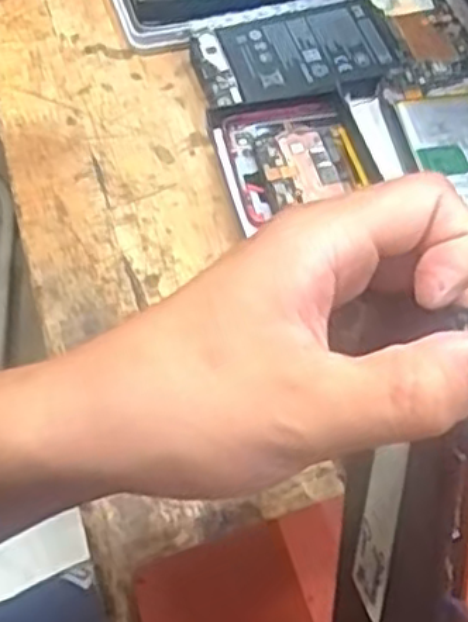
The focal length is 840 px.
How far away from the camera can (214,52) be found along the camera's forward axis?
1.588 feet

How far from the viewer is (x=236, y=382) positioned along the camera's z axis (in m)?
0.225

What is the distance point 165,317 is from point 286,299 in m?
0.035

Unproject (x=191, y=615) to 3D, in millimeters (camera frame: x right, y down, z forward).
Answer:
(-16, 114, 343)

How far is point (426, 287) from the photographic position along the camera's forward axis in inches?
9.63

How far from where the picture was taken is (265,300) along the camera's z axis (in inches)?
9.22

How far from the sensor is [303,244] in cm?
24.0

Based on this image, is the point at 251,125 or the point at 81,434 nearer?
the point at 81,434

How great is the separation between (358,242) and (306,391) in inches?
1.89

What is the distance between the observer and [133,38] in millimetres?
507

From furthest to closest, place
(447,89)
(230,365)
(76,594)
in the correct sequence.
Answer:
(76,594)
(447,89)
(230,365)

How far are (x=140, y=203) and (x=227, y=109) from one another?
7.1cm

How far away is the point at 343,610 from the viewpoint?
0.312 m

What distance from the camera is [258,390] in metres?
0.223

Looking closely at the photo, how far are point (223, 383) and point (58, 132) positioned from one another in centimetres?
29.5

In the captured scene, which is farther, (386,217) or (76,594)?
(76,594)

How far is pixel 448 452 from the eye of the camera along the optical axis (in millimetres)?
243

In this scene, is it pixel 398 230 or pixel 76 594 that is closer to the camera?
pixel 398 230

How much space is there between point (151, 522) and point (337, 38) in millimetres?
289

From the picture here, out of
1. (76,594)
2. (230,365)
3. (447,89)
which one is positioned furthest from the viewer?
(76,594)

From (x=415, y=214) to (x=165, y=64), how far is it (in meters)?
0.313

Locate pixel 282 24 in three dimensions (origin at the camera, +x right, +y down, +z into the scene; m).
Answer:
(0.029, -0.171, 0.485)

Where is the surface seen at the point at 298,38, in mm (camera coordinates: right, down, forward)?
(38, -160, 480)
